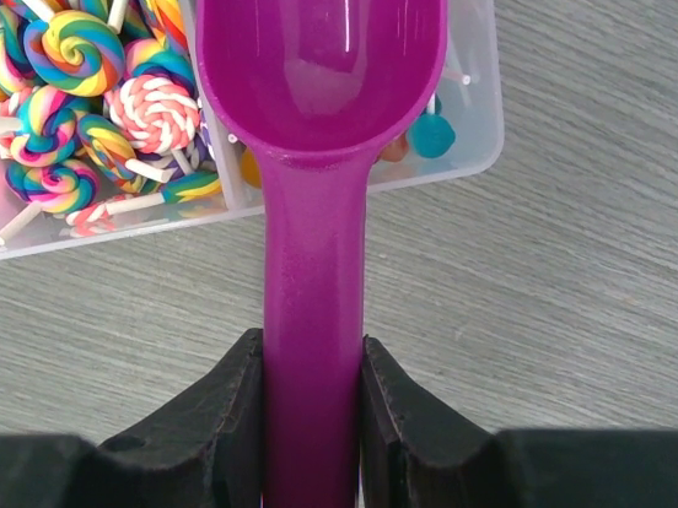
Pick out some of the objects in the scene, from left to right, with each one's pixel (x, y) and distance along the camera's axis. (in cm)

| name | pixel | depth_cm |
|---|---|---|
| rainbow swirl lollipop | [49, 115] | 14.2 |
| rainbow swirl lollipop | [76, 53] | 13.1 |
| rainbow swirl lollipop | [103, 141] | 14.3 |
| rainbow swirl lollipop | [143, 57] | 13.8 |
| pink swirl lollipop | [159, 115] | 14.4 |
| blue bead | [430, 136] | 15.9 |

